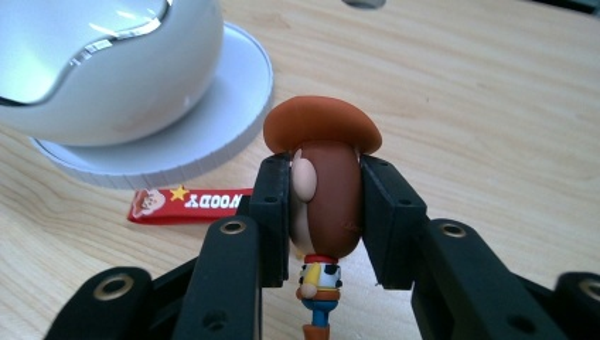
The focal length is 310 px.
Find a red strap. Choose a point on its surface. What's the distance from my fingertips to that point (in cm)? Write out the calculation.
Where the fingertips would meet: at (323, 187), depth ≈ 11.2 cm
Red strap: at (184, 206), depth ≈ 17.7 cm
Ahead = object depth − fingertip depth = 17.7 − 11.2 = 6.5 cm
Right of the fingertips ≈ -7.5 cm
Down from the fingertips ≈ 1.4 cm
Straight-line distance = √(ahead² + right² + down²) = √(6.5² + (-7.5)² + 1.4²) = 10.0 cm
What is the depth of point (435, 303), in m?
0.07
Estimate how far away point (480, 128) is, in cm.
22.5
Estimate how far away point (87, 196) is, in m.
0.18
